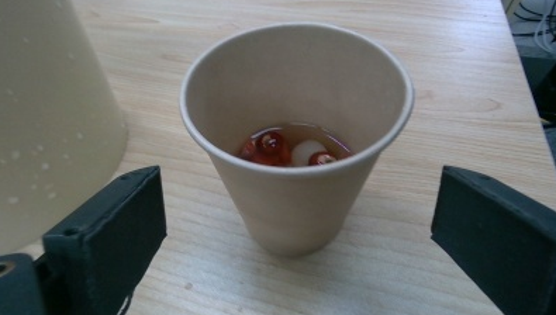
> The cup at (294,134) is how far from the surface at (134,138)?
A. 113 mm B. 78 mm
A.
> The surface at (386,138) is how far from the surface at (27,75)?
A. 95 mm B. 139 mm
B.
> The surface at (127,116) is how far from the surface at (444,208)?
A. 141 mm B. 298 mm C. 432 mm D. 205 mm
D.
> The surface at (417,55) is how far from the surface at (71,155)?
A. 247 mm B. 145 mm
A.
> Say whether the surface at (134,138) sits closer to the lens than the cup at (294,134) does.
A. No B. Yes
A.
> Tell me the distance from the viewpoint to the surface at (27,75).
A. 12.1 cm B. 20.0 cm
A.
